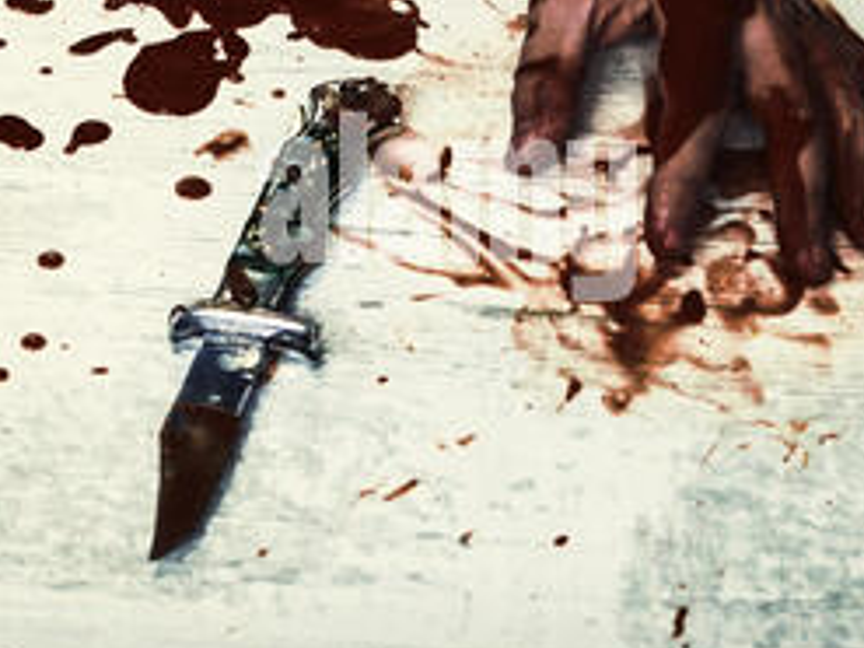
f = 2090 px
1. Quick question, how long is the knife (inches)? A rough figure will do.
9
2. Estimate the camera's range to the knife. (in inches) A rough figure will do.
35
